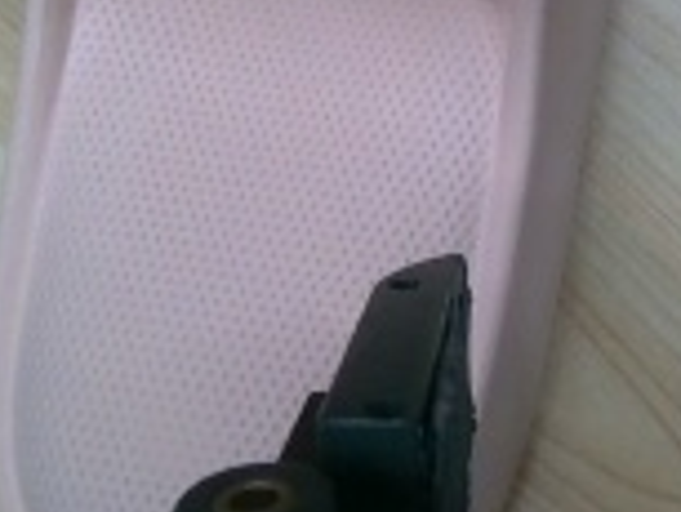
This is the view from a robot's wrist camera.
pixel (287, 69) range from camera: 0.156 m
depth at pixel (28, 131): 0.165 m
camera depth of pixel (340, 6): 0.157 m
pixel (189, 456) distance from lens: 0.150 m
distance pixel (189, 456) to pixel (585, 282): 0.071 m
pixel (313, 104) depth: 0.154 m
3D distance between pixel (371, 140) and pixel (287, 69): 0.018 m
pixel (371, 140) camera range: 0.150 m
